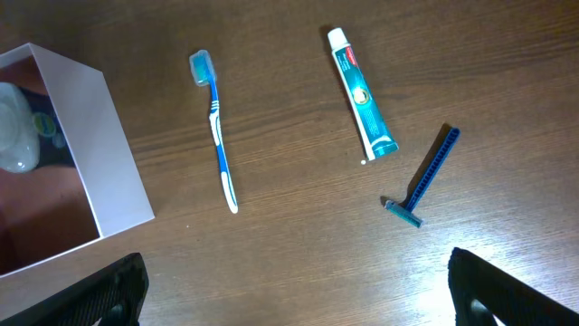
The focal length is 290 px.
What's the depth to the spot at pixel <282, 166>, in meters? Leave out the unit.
0.343

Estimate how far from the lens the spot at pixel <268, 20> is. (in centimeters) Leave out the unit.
34.1

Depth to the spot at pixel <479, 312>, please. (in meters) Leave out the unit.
0.081

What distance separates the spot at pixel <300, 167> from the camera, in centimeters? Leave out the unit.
34.1

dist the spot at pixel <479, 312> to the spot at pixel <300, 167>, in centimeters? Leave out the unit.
26.6

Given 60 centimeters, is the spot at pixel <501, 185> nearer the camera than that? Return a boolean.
True

